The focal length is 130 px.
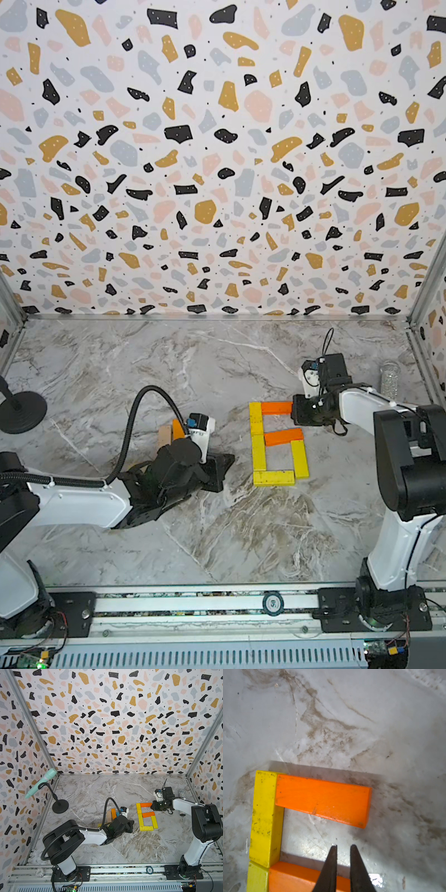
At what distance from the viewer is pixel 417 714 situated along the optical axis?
9.0 centimetres

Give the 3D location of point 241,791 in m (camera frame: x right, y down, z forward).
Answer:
(-0.117, 0.013, 0.170)

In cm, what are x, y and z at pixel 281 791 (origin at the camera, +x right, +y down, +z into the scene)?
(-5.0, 1.0, 12.5)

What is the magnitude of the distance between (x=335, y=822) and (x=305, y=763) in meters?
0.062

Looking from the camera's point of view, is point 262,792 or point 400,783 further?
point 262,792

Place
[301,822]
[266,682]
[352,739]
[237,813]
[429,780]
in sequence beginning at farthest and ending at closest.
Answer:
[237,813]
[266,682]
[301,822]
[352,739]
[429,780]

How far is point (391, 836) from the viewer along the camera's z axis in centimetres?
9.8

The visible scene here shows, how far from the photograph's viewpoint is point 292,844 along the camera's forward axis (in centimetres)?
13.7

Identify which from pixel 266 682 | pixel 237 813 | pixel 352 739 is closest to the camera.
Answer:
pixel 352 739

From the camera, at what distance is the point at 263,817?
0.133 m

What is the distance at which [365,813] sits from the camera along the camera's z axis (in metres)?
0.092

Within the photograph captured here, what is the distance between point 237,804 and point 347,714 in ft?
0.555

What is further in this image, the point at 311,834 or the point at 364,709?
the point at 311,834

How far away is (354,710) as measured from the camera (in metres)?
0.110

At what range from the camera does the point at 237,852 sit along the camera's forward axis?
0.570 feet

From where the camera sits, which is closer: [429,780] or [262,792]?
[429,780]

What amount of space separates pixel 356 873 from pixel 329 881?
0.015m

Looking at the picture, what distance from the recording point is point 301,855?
0.132 m

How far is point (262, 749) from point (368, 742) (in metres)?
0.123

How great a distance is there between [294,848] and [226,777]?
0.438 ft

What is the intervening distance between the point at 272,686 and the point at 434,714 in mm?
166

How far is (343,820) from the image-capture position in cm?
9.9

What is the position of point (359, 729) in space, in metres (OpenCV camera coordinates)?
(0.022, -0.041, 0.108)
